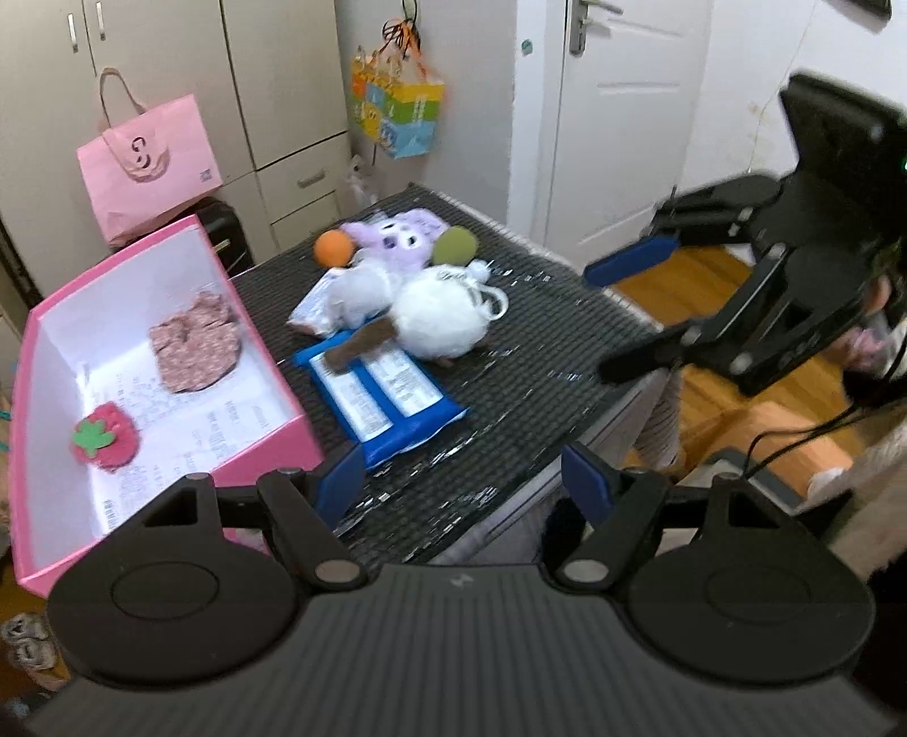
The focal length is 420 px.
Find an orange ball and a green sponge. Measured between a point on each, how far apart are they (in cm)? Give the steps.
Orange ball: pixel (335, 248), depth ≈ 40.0 cm
Green sponge: pixel (454, 245), depth ≈ 40.3 cm
Gap across the image ≈ 11.8 cm
Depth gap = 40.3 - 40.0 = 0.3 cm
Distance = sqrt(gap across the image^2 + depth gap^2) = sqrt(11.8^2 + 0.3^2) = 11.8 cm
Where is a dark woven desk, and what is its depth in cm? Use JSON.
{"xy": [567, 335], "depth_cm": 36.5}
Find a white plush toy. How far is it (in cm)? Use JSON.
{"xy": [440, 321], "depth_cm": 31.4}
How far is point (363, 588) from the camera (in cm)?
5.3
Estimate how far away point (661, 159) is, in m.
1.26
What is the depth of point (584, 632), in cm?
4.3
